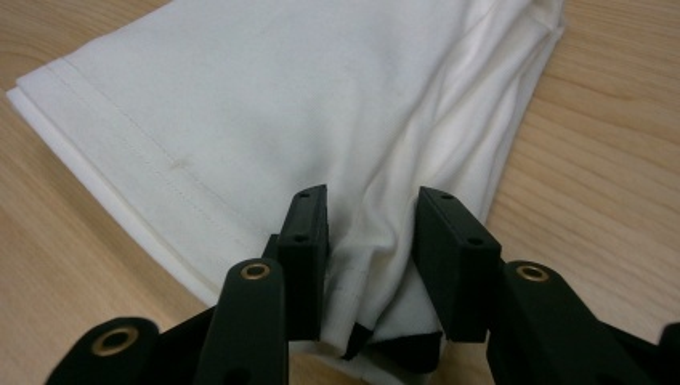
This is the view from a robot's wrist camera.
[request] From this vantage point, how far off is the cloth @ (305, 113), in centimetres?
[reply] about 13 cm
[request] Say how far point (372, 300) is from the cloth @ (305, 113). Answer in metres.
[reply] about 0.07 m
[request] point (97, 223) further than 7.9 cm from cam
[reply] yes
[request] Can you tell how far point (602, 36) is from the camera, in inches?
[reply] about 6 in
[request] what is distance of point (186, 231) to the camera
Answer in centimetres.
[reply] about 10 cm
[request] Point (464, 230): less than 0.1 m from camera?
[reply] yes
